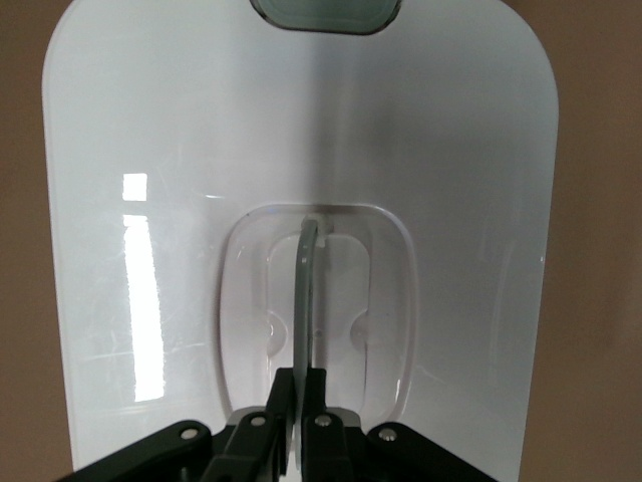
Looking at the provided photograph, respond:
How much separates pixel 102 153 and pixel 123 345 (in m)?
0.09

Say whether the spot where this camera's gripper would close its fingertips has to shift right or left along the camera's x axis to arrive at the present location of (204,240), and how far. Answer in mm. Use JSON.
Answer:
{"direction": "left", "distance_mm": 47}

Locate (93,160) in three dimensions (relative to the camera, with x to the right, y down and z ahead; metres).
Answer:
(-0.102, -0.038, 0.171)

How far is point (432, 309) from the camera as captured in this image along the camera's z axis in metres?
0.20

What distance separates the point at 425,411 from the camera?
0.699 ft

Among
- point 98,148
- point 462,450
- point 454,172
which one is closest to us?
point 98,148

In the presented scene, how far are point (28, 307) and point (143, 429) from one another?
205 mm

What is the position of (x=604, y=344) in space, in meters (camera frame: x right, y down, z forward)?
(0.262, 0.093, 0.360)

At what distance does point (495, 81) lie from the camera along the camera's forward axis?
187 millimetres

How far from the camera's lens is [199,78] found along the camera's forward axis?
17.2cm

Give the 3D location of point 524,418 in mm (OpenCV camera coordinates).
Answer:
(116, 100, 224)

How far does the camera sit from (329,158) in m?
0.18

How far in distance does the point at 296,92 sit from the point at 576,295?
0.31m

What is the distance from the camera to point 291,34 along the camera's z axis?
0.17 meters

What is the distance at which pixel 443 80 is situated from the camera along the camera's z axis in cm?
18.4

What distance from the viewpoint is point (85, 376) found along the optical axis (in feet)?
0.60

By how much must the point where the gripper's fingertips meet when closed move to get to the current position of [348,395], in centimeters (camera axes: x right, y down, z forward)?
(2.3, 1.7, 4.1)

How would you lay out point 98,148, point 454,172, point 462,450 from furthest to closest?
point 462,450 → point 454,172 → point 98,148

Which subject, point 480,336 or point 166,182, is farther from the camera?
point 480,336

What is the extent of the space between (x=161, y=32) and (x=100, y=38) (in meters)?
0.03

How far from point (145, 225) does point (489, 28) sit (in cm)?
18.5

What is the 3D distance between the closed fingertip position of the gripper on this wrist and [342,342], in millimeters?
43

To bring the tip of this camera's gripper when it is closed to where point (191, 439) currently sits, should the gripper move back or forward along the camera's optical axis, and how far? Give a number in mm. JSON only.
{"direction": "back", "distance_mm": 58}

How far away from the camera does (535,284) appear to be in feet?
0.69

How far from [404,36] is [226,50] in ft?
0.27

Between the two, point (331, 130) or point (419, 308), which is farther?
point (419, 308)
